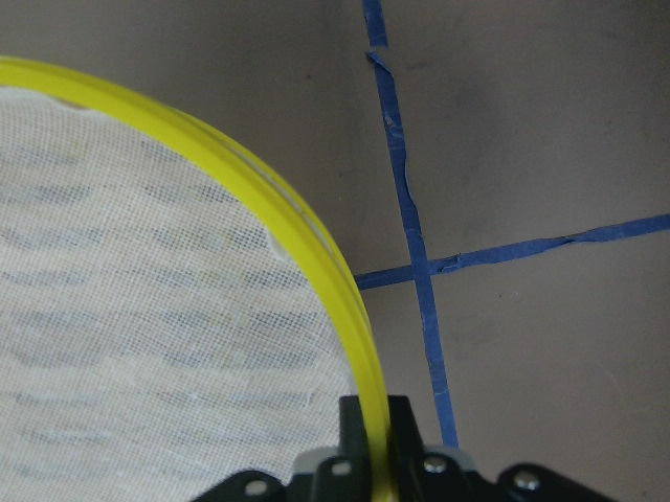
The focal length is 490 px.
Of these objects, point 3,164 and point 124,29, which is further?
point 124,29

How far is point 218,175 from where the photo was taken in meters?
0.12

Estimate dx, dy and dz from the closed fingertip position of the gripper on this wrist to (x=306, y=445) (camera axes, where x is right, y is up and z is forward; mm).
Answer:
(-22, -9, 6)

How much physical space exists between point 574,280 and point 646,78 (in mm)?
123

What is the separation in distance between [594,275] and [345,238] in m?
0.15

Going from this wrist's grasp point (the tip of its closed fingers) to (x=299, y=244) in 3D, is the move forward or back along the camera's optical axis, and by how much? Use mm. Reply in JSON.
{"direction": "back", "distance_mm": 35}

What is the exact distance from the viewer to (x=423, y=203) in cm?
29.5

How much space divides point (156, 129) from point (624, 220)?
0.911 ft

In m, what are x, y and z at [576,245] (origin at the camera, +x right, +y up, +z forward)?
(0.145, 0.004, 0.296)

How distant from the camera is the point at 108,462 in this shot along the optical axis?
6.91 inches

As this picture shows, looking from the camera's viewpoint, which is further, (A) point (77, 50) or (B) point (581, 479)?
(B) point (581, 479)

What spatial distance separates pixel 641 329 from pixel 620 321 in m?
0.01

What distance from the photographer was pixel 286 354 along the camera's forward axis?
0.16 meters

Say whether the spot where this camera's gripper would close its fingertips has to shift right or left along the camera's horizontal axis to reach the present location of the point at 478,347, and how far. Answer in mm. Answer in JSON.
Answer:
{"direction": "right", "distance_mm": 79}

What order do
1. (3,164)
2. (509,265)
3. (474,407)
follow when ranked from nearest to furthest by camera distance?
(3,164) → (509,265) → (474,407)

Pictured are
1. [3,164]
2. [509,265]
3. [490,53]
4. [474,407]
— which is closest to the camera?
[3,164]

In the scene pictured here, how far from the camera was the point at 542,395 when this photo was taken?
1.042ft

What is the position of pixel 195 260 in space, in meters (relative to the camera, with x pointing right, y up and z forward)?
(-0.046, -0.003, 0.157)

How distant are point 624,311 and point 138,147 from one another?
0.965 feet

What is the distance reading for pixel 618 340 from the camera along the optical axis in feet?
1.01

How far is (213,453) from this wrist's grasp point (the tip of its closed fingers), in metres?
0.06

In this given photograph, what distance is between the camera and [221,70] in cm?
28.2

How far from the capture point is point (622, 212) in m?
0.29

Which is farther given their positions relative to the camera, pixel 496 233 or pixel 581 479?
pixel 581 479

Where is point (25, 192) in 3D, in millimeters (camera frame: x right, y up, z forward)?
(-100, 19, 156)

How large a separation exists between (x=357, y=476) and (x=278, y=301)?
0.06 m

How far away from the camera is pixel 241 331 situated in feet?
0.53
